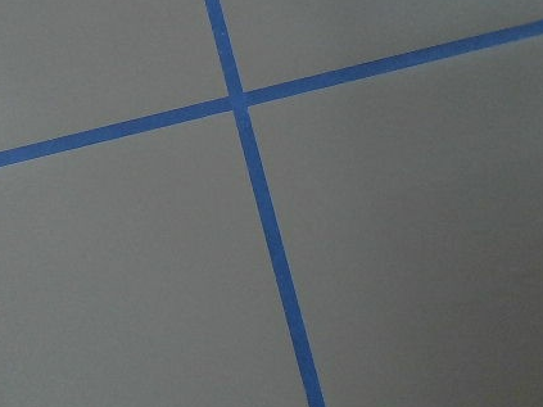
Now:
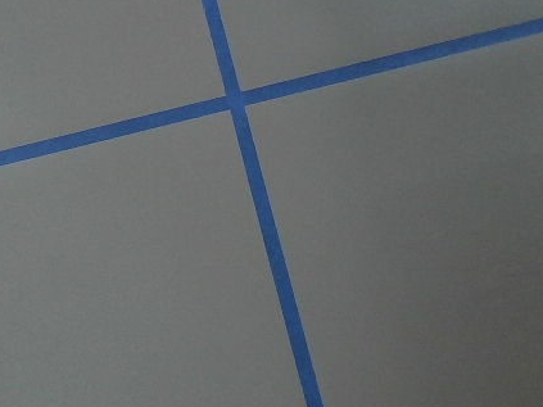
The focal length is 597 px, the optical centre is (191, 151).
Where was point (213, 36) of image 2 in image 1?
[216, 37]
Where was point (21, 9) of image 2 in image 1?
[24, 10]
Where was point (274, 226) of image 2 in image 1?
[276, 226]
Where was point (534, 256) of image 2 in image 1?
[537, 257]
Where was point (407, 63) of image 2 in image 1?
[410, 64]
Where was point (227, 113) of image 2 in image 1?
[230, 114]
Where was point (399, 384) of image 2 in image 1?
[402, 385]
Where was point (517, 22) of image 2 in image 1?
[520, 23]
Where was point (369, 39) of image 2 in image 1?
[371, 39]
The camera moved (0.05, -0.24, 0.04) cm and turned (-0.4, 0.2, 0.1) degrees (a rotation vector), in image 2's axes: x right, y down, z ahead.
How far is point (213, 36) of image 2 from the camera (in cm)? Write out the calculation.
In image 1: (216, 37)
Lens distortion: small
Corrected for the turn = (216, 37) rotated by (0.4, -0.2, -0.1) degrees = (214, 33)
Parallax in y = 33 - 36 = -3 px, too small to triangulate
Depth: about 40.8 cm
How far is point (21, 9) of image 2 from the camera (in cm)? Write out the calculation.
In image 1: (24, 10)
Lens distortion: small
Corrected for the turn = (24, 10) rotated by (0.4, -0.2, -0.1) degrees = (21, 6)
Parallax in y = 6 - 9 = -3 px, too small to triangulate
Depth: about 41.7 cm
